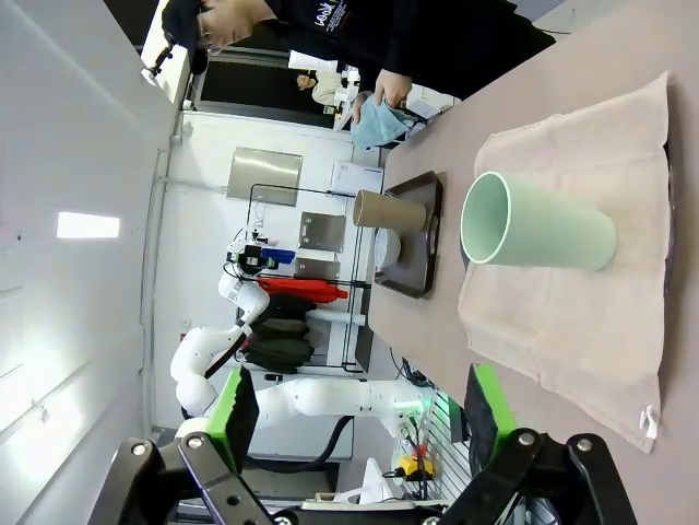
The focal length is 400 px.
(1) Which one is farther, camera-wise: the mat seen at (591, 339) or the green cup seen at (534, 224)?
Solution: The mat.
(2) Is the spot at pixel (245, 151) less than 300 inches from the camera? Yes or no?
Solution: yes
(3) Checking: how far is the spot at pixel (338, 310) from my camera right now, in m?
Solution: About 4.397 meters.
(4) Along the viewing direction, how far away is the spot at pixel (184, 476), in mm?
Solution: 90 millimeters.
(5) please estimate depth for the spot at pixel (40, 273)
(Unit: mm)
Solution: I'd say 1819 millimeters.
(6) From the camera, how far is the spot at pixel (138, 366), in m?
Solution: It's about 3.617 meters away.
